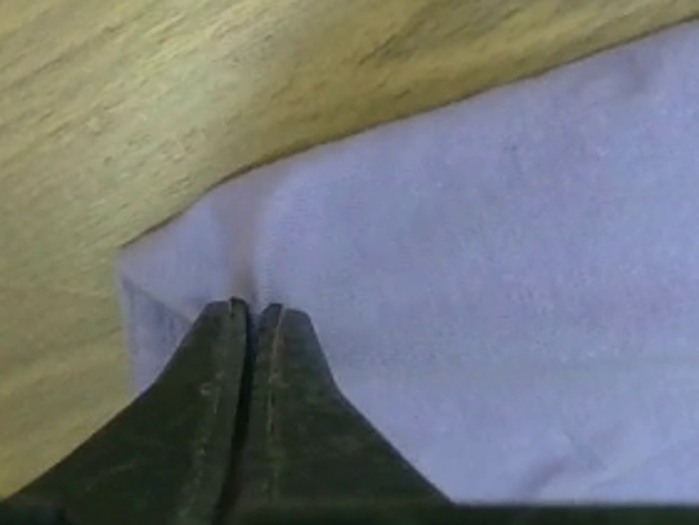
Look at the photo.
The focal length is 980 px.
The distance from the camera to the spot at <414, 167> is 6 inches.
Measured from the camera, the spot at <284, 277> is 7 inches away.
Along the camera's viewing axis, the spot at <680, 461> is 7 inches out.
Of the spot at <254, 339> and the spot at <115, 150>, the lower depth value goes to the spot at <254, 339>.
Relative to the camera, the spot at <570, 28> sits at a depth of 6 inches.
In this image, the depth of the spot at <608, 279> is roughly 6 inches.
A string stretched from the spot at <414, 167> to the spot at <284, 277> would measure 1 inch.
